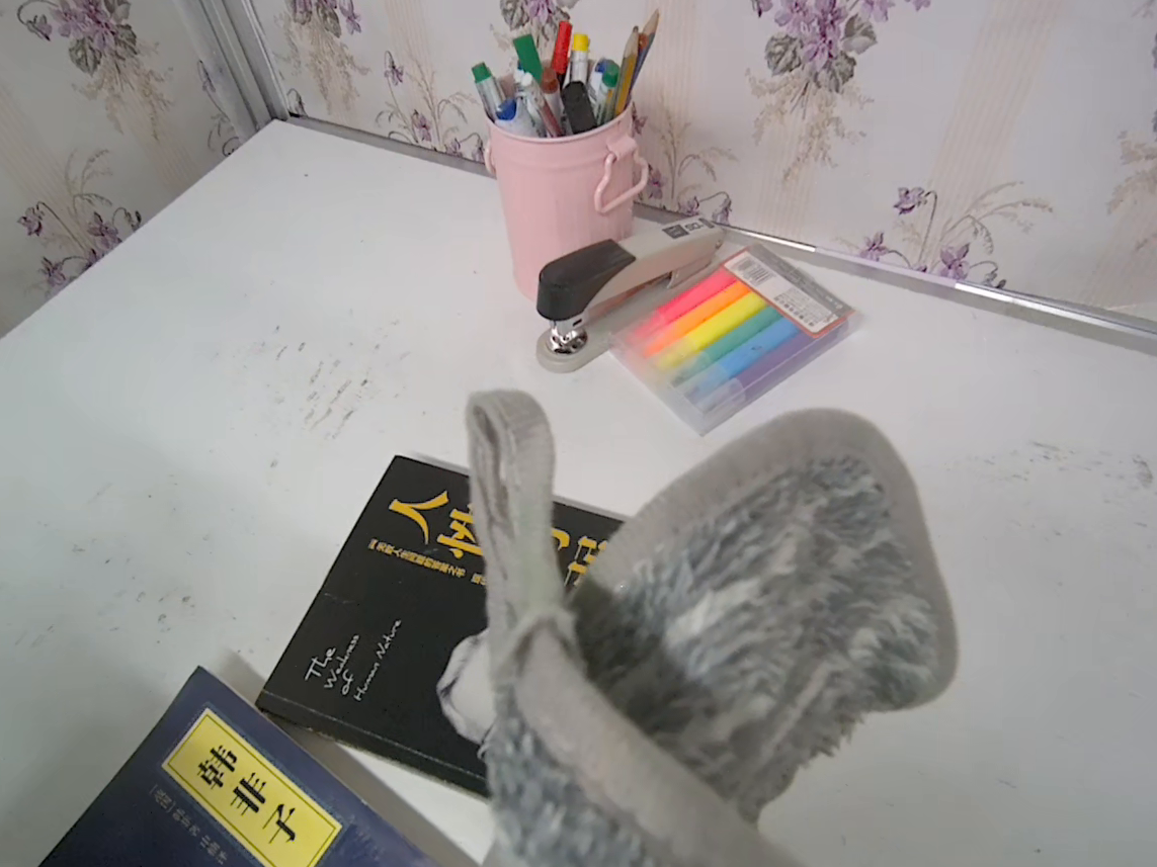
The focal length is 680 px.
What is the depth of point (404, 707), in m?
0.34
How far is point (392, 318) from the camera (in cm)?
51.0
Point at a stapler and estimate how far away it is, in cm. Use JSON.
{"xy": [592, 289], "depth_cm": 43.7}
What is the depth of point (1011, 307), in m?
0.49
